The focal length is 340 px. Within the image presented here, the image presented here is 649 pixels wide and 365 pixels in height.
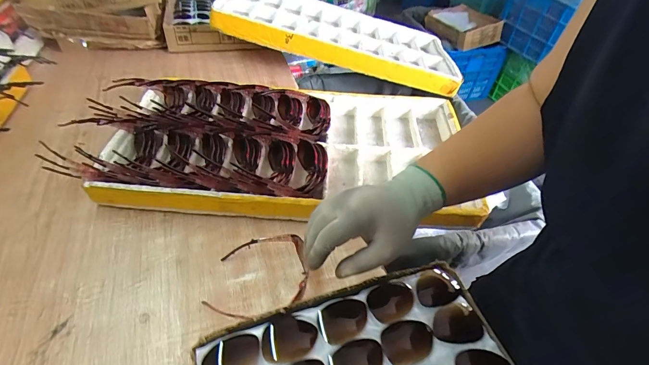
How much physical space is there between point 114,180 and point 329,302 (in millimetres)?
428

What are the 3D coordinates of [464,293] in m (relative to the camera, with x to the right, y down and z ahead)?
(0.180, 0.143, 0.436)

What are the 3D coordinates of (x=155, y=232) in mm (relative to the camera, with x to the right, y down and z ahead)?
(-297, 87, 594)

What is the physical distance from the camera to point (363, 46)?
1.118 m

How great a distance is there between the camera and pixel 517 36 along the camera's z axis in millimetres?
2380

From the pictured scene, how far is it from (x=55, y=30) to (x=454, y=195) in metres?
1.028

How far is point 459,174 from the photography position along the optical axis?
1.372 ft

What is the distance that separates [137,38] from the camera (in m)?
0.932

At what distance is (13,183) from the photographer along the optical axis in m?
0.620

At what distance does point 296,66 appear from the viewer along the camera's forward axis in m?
2.024

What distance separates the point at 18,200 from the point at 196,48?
60.2 centimetres

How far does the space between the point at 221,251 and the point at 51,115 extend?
21.73 inches

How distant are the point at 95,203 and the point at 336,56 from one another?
2.177 ft

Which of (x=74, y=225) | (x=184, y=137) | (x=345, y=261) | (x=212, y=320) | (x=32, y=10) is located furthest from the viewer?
(x=32, y=10)

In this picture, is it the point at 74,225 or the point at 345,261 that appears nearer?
the point at 345,261

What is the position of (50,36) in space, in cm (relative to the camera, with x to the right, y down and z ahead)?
(-70.2, -37.5, 86.7)

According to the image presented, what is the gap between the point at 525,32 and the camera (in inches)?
92.90

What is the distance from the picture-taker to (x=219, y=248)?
1.899 feet

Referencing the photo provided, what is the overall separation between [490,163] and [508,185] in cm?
3.8

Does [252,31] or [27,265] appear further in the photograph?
[252,31]

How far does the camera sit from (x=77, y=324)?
47.8cm

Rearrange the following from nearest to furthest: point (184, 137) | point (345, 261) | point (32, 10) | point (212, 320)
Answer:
point (345, 261)
point (212, 320)
point (184, 137)
point (32, 10)

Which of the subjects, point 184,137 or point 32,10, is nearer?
point 184,137
